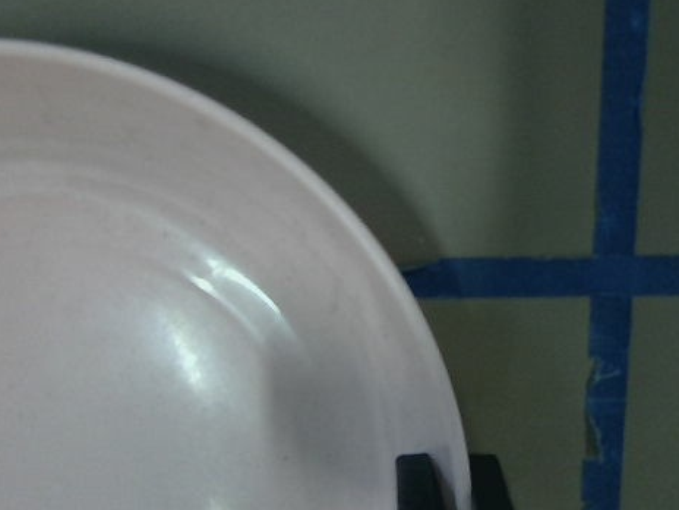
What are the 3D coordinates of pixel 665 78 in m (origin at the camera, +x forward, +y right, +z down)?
(0.149, 0.074, -0.040)

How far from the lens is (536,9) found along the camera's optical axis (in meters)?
0.149

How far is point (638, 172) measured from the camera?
0.502 ft

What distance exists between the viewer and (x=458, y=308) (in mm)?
161

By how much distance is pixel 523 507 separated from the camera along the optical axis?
0.553 ft

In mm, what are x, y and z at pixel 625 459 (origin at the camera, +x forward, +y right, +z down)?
(165, 72, 51)

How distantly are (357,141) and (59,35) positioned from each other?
7.1cm

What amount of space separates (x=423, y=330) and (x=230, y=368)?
0.157ft

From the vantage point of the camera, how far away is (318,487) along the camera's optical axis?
16.1 cm

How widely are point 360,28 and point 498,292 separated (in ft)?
0.226

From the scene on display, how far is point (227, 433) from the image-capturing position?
161 millimetres

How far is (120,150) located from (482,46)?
0.081 meters

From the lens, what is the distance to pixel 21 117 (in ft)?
0.458

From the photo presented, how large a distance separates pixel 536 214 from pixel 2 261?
121mm

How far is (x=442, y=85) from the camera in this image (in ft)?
0.503

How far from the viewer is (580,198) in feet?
0.509

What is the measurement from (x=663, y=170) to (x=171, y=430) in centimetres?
13.0

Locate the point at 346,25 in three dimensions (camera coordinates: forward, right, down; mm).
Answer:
(153, 2, -51)
